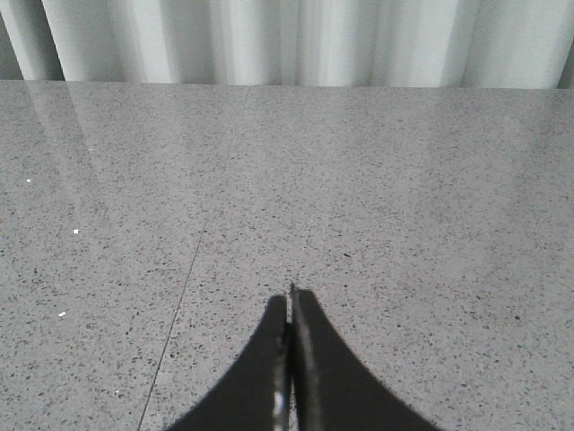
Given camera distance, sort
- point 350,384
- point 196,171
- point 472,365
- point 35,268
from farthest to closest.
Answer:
1. point 196,171
2. point 35,268
3. point 472,365
4. point 350,384

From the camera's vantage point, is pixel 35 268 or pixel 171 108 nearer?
pixel 35 268

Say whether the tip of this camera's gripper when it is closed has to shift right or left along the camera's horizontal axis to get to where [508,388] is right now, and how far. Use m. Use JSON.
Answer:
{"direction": "right", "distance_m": 0.131}

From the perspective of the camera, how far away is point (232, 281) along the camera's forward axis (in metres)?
0.336

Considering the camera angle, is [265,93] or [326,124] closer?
[326,124]

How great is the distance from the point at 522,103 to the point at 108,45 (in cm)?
58.8

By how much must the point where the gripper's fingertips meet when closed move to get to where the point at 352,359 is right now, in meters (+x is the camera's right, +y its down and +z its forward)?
(0.010, -0.004, -0.036)

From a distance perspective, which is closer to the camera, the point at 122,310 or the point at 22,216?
the point at 122,310

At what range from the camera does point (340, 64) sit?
0.627 meters

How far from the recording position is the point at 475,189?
1.418 ft

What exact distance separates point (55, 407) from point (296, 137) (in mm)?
356

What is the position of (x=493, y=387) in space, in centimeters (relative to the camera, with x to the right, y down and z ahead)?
(12.6, 10.9, 26.7)

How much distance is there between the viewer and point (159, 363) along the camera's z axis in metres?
0.281

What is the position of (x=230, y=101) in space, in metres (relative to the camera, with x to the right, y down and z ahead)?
(-0.072, -0.140, 0.599)

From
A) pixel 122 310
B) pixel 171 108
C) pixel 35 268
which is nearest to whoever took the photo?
pixel 122 310

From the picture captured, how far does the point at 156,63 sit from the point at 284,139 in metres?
0.259

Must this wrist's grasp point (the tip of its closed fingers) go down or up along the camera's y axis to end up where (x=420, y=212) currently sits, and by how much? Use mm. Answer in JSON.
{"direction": "up", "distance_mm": 25}

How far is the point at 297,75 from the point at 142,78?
235 mm

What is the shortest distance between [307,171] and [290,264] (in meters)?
0.138

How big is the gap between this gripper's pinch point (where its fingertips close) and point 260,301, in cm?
20.8

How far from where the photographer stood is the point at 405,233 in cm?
37.9

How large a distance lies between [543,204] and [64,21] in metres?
0.635

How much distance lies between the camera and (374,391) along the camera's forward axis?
70 mm

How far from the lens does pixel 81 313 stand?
31.2cm

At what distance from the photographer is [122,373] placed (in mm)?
276

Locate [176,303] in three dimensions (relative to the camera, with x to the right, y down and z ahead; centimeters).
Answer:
(-7.8, 7.0, 31.9)

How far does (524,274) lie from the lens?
342 mm
